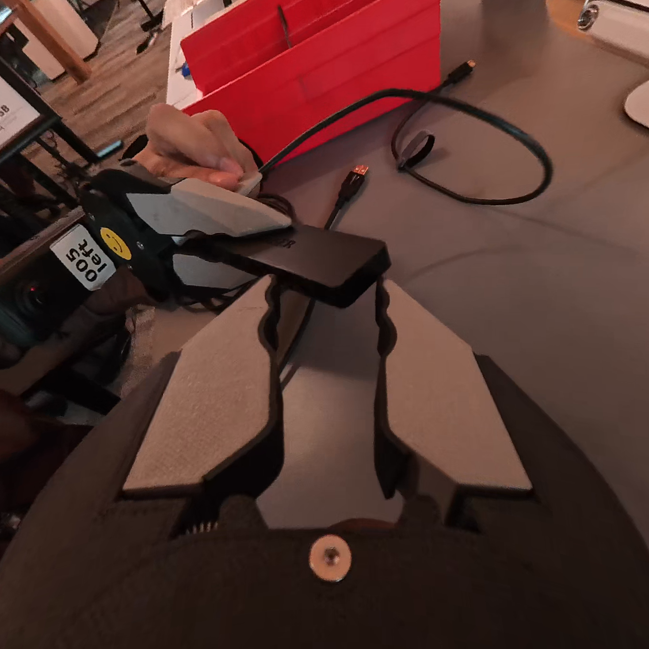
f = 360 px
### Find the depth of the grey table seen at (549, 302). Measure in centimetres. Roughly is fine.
23 cm

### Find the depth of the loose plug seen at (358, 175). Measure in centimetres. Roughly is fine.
34 cm

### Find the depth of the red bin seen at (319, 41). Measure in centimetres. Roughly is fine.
31 cm

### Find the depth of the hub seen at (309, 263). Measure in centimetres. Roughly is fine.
14 cm

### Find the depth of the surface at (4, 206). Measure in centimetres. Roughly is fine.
178 cm

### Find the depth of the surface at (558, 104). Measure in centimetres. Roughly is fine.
30 cm

